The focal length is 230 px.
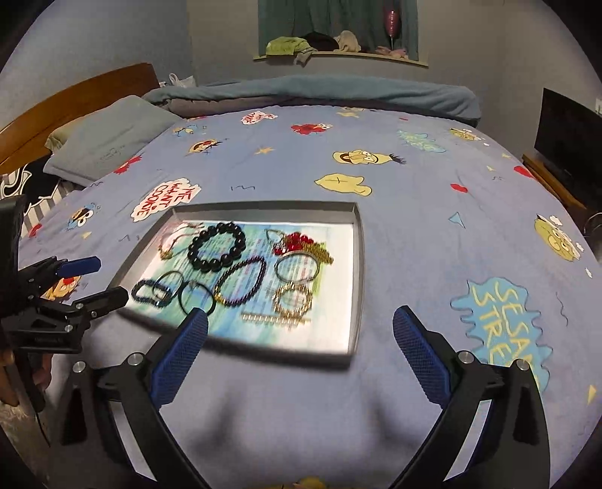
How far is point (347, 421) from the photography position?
0.441ft

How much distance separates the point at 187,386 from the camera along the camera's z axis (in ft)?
0.532

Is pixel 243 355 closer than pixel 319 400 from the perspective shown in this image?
No

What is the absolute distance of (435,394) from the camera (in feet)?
0.200

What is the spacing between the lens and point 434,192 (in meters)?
0.348

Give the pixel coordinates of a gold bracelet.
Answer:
[292, 299]

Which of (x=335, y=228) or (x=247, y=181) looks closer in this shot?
(x=335, y=228)

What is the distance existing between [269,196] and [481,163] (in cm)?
54.7

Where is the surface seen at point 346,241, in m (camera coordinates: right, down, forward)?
(0.058, -0.006, 0.278)

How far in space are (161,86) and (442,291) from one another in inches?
84.94

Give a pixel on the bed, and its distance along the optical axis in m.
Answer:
(414,226), 0.289 m

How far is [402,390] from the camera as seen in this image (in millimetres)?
147

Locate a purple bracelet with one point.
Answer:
(241, 280)

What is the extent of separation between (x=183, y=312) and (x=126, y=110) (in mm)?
1204

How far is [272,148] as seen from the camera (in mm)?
554

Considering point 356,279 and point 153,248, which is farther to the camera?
point 153,248

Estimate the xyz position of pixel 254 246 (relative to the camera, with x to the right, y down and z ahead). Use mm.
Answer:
(-56, 0, 292)

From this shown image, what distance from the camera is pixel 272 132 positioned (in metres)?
0.653

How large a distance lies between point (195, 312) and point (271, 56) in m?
2.357

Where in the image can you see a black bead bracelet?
(217, 246)

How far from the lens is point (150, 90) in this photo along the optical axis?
115.8 centimetres
